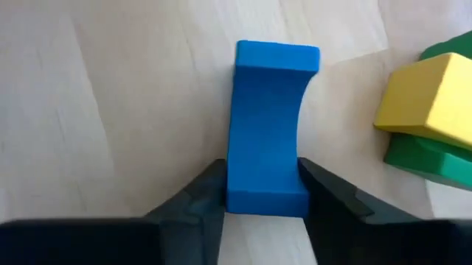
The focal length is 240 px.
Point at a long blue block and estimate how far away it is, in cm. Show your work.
Position in the image: (276, 67)
Edge pixels: (265, 214), (278, 43)
Size in the image = √((278 − 265)² + (214 − 43)²) = 171 px
Actual size ≈ 6.1 cm
Depth = focal length × actual size / size in the image = 240 × 6.1 / 171 = 8.6 cm
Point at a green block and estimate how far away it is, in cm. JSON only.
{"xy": [436, 160], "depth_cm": 8.8}
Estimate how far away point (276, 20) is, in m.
0.11
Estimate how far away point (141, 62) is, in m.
0.10
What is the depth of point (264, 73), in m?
0.09
